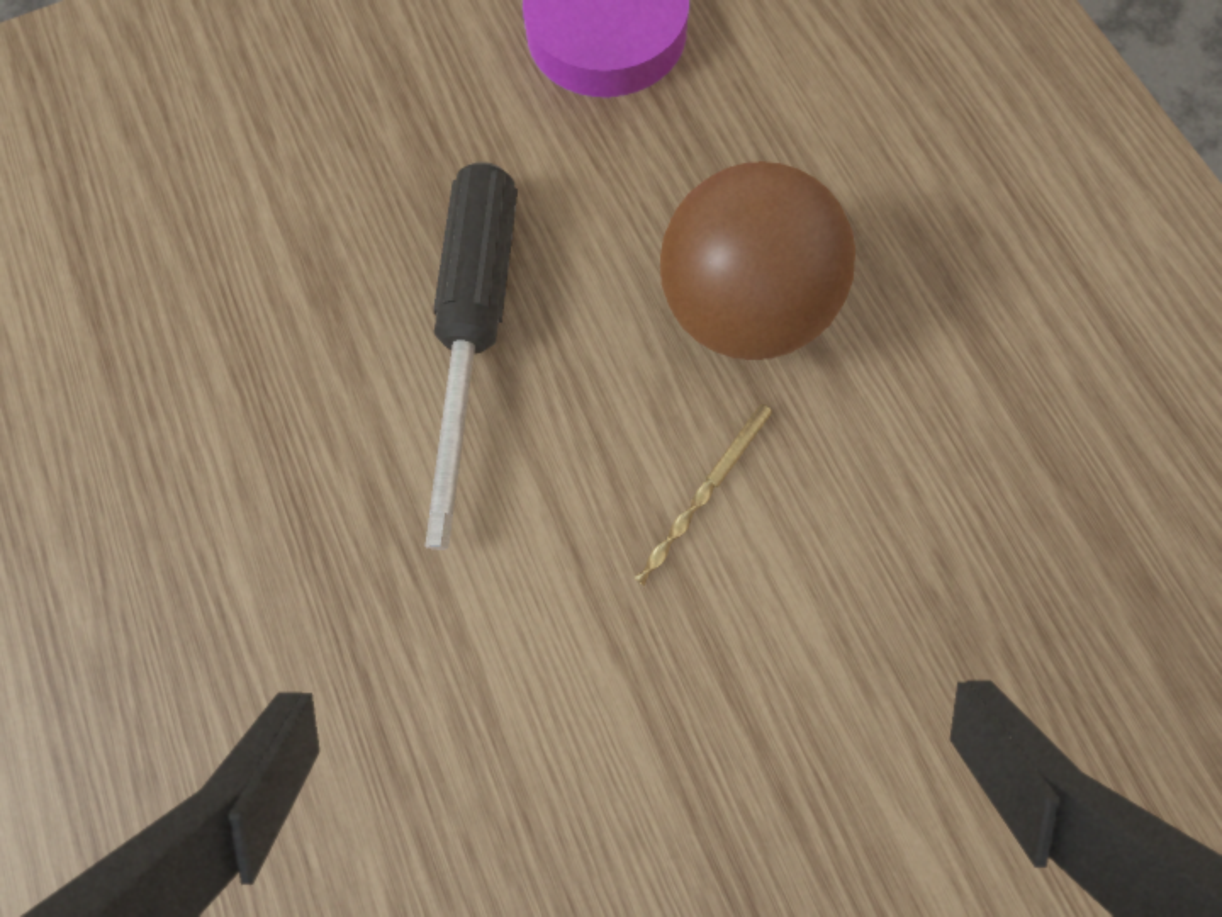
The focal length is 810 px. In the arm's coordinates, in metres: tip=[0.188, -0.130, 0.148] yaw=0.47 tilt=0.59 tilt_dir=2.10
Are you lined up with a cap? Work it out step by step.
Cap: at (606, 43)
Where the gripper would land: (634, 710)
Gap right in the picture ≈ -0.004 m
Gap up in the picture ≈ 0.223 m
Picture right, in the arm's axes = (cos(yaw), sin(yaw)) = (cos(0.47), sin(0.47)) = (0.892, 0.453)
Picture up, in the arm's axes = (-sin(yaw), cos(yaw)) = (-0.453, 0.892)
Move = gap right × picture right + gap up × picture up = -0.004 × (0.892, 0.453) + 0.223 × (-0.453, 0.892) = (-0.105, 0.197) m
New position = tip + move = (0.188, -0.130) + (-0.105, 0.197) = (0.083, 0.067) m
Length of the move = √((-0.105)² + 0.197²) = 0.223 m
Lined up (within 0.02 m)? 0.223 ≥ 0.02, so no
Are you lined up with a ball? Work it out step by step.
Ball: at (757, 260)
Where the gripper would land: (634, 710)
Gap right in the picture ≈ 0.034 m
Gap up in the picture ≈ 0.114 m
Picture right, in the arm's axes = (cos(yaw), sin(yaw)) = (cos(0.47), sin(0.47)) = (0.892, 0.453)
Picture up, in the arm's axes = (-sin(yaw), cos(yaw)) = (-0.453, 0.892)
Move = gap right × picture right + gap up × picture up = 0.034 × (0.892, 0.453) + 0.114 × (-0.453, 0.892) = (-0.021, 0.117) m
New position = tip + move = (0.188, -0.130) + (-0.021, 0.117) = (0.167, -0.013) m
Length of the move = √((-0.021)² + 0.117²) = 0.119 m
Lined up (within 0.02 m)? 0.119 ≥ 0.02, so no
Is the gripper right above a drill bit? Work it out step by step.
Drill bit: at (708, 488)
Where the gripper would land: (634, 710)
Gap right in the picture ≈ 0.024 m
Gap up in the picture ≈ 0.065 m
Picture right, in the arm's axes = (cos(yaw), sin(yaw)) = (cos(0.47), sin(0.47)) = (0.892, 0.453)
Picture up, in the arm's axes = (-sin(yaw), cos(yaw)) = (-0.453, 0.892)
Move = gap right × picture right + gap up × picture up = 0.024 × (0.892, 0.453) + 0.065 × (-0.453, 0.892) = (-0.008, 0.069) m
New position = tip + move = (0.188, -0.130) + (-0.008, 0.069) = (0.180, -0.061) m
Length of the move = √((-0.008)² + 0.069²) = 0.069 m
Lined up (within 0.02 m)? 0.069 ≥ 0.02, so no
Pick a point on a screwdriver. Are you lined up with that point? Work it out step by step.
Screwdriver: at (467, 311)
Where the gripper would land: (634, 710)
Gap right in the picture ≈ -0.048 m
Gap up in the picture ≈ 0.117 m
Picture right, in the arm's axes = (cos(yaw), sin(yaw)) = (cos(0.47), sin(0.47)) = (0.892, 0.453)
Picture up, in the arm's axes = (-sin(yaw), cos(yaw)) = (-0.453, 0.892)
Move = gap right × picture right + gap up × picture up = -0.048 × (0.892, 0.453) + 0.117 × (-0.453, 0.892) = (-0.096, 0.083) m
New position = tip + move = (0.188, -0.130) + (-0.096, 0.083) = (0.092, -0.047) m
Length of the move = √((-0.096)² + 0.083²) = 0.127 m
Lined up (within 0.02 m)? 0.127 ≥ 0.02, so no
